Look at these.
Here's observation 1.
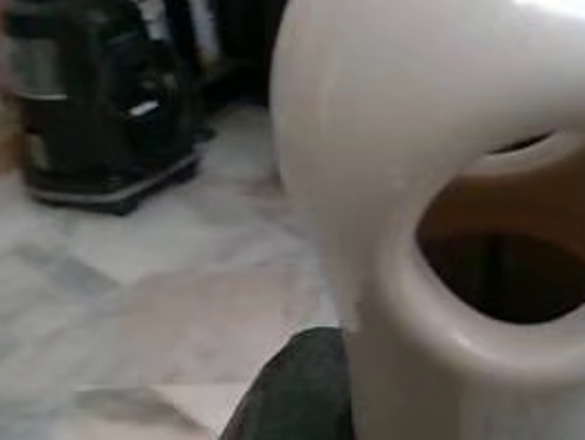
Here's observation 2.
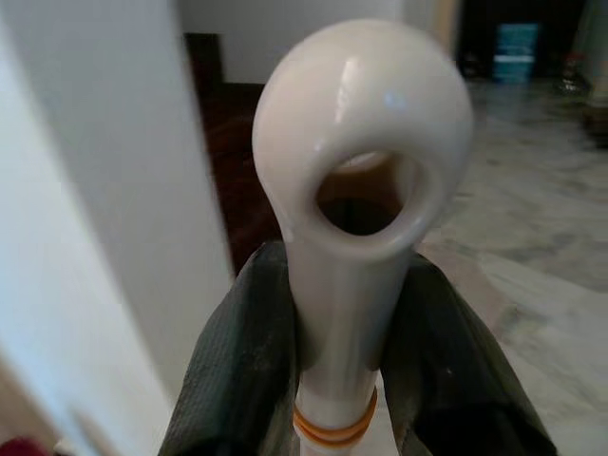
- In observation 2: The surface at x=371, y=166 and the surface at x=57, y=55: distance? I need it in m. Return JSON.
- {"value_m": 0.312}
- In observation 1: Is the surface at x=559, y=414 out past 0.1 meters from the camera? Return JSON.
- {"value": false}
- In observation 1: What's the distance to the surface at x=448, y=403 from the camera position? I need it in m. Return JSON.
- {"value_m": 0.060}
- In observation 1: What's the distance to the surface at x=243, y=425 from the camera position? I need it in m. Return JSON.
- {"value_m": 0.083}
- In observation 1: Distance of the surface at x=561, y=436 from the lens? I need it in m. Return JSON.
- {"value_m": 0.061}
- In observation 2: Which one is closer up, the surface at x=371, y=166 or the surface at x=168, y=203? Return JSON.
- {"value": "surface at x=371, y=166"}
